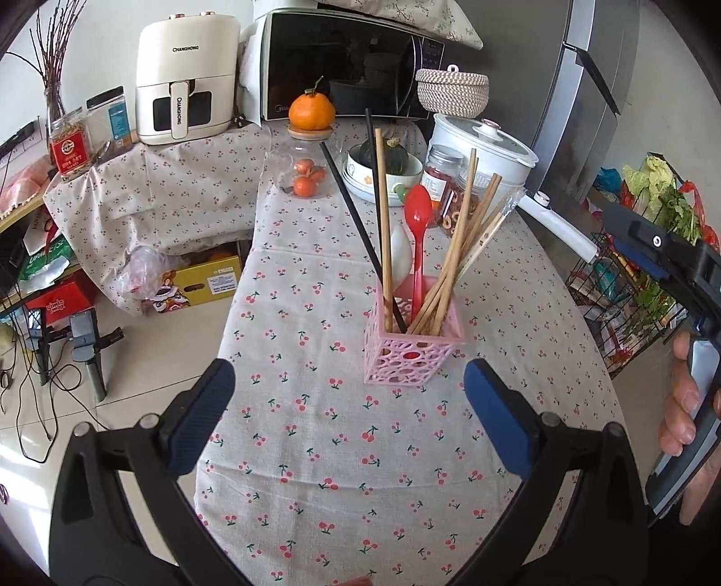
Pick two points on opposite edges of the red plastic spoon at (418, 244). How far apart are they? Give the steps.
Physical size ≈ 11.7 cm
Edges: (418, 185), (418, 310)
Apparent size = 310 - 185 = 125 px
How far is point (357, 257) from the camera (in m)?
0.410
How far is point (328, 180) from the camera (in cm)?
55.3
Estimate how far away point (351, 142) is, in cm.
65.0
